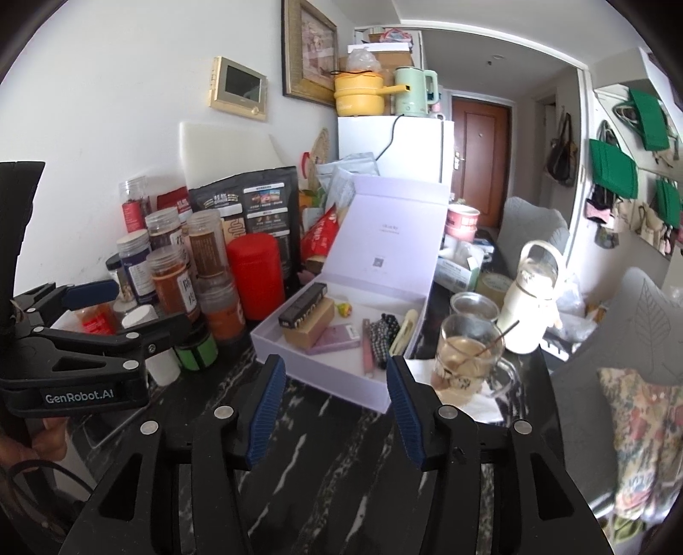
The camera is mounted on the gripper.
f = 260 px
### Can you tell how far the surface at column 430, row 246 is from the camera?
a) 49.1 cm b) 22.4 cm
a) 49.1 cm

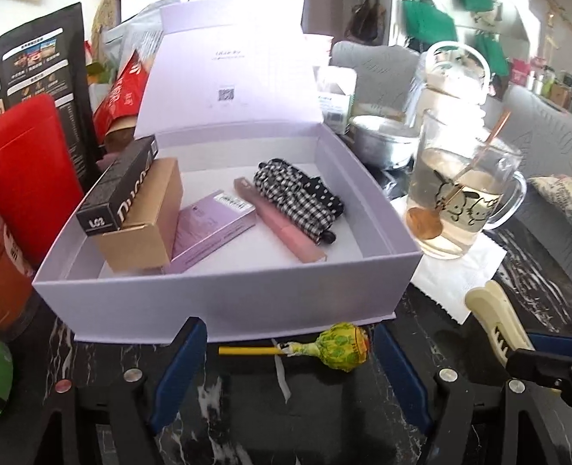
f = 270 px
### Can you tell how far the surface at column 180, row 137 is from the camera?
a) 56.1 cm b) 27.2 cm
b) 27.2 cm

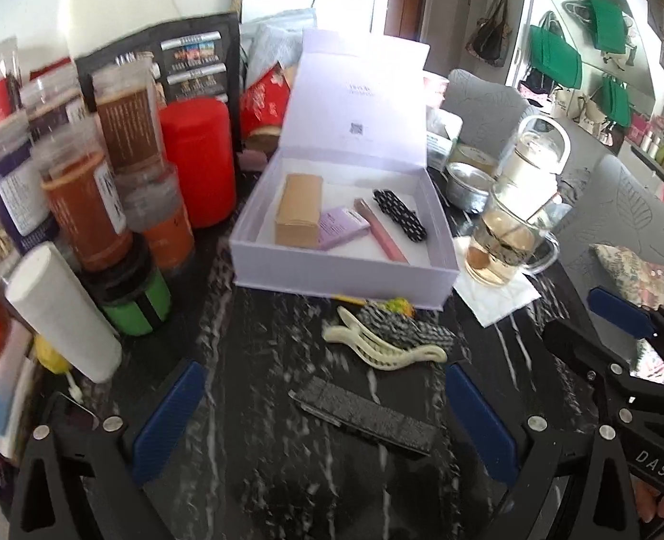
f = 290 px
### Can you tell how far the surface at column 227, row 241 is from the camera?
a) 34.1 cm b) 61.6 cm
a) 34.1 cm

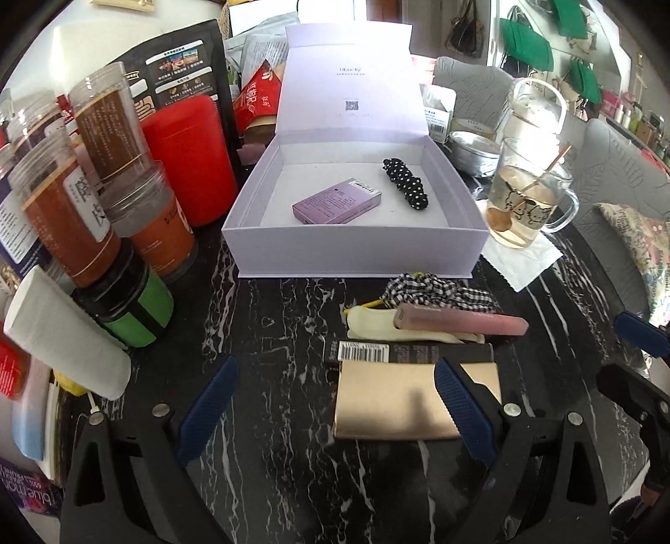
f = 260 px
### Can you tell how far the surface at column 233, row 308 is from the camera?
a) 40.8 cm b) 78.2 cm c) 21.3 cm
c) 21.3 cm

